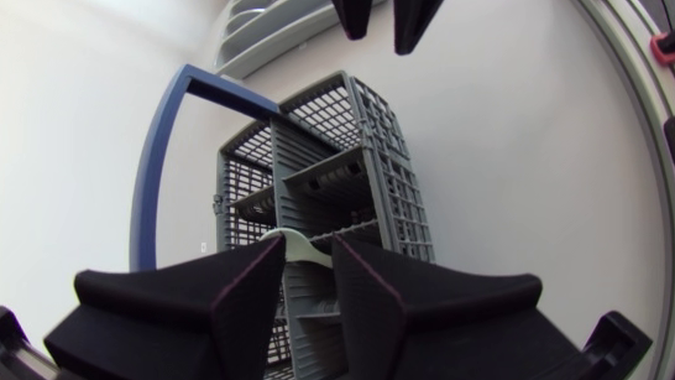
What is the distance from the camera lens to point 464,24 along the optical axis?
0.263m

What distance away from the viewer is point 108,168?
20.05 inches

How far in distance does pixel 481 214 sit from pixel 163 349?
0.246 metres

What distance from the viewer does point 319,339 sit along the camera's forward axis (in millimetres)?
185

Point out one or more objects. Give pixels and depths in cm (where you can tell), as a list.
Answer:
- utensil [294, 245]
- organizer [265, 21]: 42.3 cm

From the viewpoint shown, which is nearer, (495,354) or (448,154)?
(495,354)

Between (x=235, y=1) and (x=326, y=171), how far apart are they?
22.65 inches

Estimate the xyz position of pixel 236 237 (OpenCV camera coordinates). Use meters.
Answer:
(-0.090, 0.044, 0.240)

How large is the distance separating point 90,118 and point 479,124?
779 millimetres

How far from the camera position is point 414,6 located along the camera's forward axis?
88mm

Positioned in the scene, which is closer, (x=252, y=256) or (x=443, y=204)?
(x=252, y=256)

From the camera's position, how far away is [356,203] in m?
0.251

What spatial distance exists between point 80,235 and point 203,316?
0.676 metres

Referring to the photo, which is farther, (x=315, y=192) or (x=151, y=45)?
(x=151, y=45)

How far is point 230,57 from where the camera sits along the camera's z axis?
477 mm

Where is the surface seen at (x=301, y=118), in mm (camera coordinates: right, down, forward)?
(-30, -61, 231)

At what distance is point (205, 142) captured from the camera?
509 mm

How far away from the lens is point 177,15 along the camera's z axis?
0.719m
